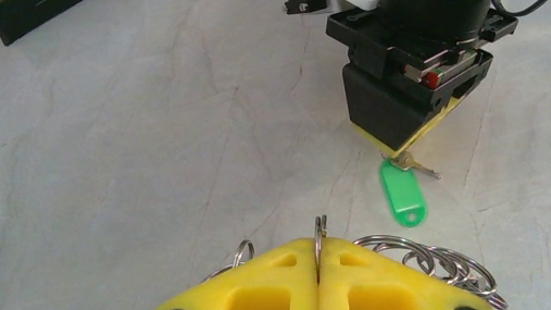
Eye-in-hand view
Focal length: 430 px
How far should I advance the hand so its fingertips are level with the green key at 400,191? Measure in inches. 6.1 in.
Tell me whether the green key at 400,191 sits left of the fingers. No.
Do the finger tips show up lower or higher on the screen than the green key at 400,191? Lower.
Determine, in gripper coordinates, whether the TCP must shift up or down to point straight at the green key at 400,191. Down.
